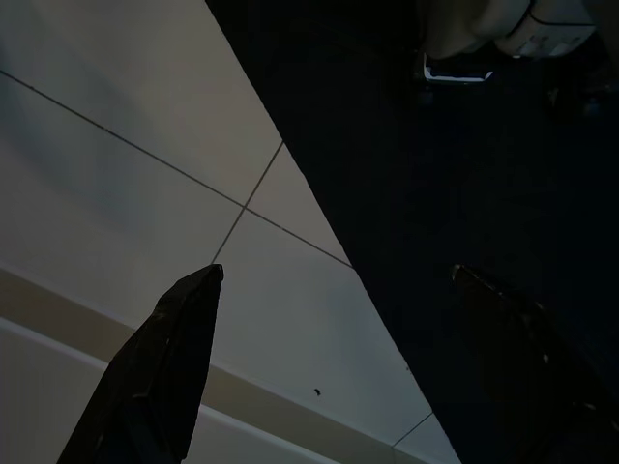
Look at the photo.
So is the spot at <468, 46> further from the camera than 30 cm, would you say? Reply YES or NO. YES.
Need depth of the spot at <261, 84> from the camera. 55.7 cm.
How far from the camera would you say the spot at <301, 183> is? 63.6 cm.
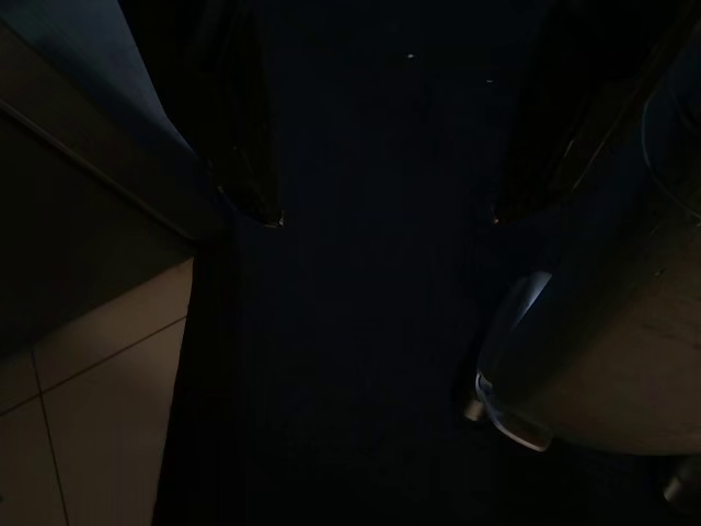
So is the spot at <394, 301> further from the camera than 30 cm, would you say? Reply YES or NO. YES.
Need depth of the spot at <55, 469> from the camera. 70.7 cm.
How far from the camera would you say the spot at <556, 162> is? 8.1 cm.
